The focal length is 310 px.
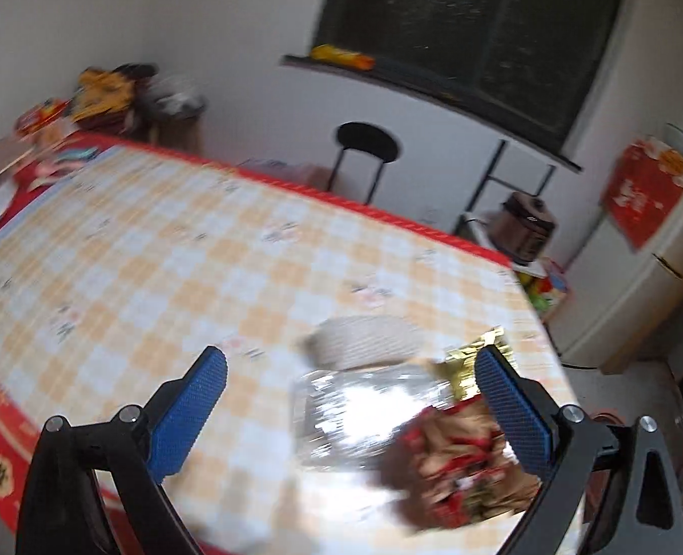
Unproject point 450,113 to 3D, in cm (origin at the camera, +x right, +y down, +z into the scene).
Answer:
(48.0, -72.4, 117.7)

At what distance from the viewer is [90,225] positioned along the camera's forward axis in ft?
1.364

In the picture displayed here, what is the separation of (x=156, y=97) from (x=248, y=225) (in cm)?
90.4

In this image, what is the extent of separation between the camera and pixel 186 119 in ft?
3.662

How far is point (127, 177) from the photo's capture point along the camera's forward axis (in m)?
0.535

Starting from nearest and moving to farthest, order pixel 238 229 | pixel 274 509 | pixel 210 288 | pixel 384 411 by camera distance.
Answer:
pixel 274 509 < pixel 384 411 < pixel 210 288 < pixel 238 229

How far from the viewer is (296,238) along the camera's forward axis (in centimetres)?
52.8

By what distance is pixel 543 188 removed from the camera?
136.3cm

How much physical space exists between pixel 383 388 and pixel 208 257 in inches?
12.50

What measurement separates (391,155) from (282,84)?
0.589 m

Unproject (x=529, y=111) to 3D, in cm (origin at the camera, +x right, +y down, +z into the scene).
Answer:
(97.7, -85.9, 122.6)

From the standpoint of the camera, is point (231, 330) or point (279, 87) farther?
point (279, 87)

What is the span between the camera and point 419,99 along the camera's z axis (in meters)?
1.150

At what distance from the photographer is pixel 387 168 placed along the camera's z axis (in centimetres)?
139.3

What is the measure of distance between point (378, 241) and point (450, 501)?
1.493ft

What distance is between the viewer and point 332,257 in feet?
1.694

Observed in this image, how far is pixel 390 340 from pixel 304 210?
1.106 feet

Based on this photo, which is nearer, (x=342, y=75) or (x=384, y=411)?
(x=384, y=411)

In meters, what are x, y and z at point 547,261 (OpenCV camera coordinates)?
(1.302, -0.087, 1.652)

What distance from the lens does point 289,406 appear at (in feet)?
1.062

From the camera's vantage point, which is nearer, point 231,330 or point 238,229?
point 231,330

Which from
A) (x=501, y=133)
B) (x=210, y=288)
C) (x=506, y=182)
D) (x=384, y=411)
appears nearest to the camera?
(x=384, y=411)

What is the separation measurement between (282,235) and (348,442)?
0.357 meters
